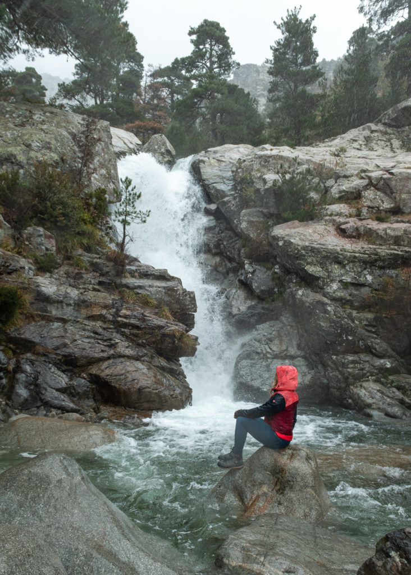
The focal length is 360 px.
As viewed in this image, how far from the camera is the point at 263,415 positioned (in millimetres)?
5336

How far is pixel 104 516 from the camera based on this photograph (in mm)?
3693

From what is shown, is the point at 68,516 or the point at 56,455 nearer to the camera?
the point at 68,516

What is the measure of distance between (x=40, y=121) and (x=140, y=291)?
10.4 m

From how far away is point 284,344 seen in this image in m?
14.1

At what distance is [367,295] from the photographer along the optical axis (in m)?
13.1

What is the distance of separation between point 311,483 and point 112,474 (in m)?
3.31

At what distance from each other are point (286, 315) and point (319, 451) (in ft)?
25.5

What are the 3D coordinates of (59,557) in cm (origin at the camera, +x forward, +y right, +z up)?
(288, -118, -218)

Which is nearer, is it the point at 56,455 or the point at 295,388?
the point at 56,455

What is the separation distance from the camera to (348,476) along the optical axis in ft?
21.1

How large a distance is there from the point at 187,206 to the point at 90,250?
9.37 m

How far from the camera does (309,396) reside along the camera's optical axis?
12.9 m

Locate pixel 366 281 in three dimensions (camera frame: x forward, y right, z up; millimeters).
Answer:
(13172, 5958, 238)

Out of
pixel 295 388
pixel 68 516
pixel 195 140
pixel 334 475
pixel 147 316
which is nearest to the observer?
pixel 68 516

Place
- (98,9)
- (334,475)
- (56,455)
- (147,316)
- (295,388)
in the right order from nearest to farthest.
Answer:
1. (56,455)
2. (295,388)
3. (334,475)
4. (147,316)
5. (98,9)

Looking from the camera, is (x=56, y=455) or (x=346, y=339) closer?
(x=56, y=455)

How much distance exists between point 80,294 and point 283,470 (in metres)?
8.28

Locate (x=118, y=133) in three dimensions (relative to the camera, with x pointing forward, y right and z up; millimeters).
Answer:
(27156, -6644, 11686)

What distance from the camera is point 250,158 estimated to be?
22.2m

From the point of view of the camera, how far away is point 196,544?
429cm

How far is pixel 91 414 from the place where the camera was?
8891mm

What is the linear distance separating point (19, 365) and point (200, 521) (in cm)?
615
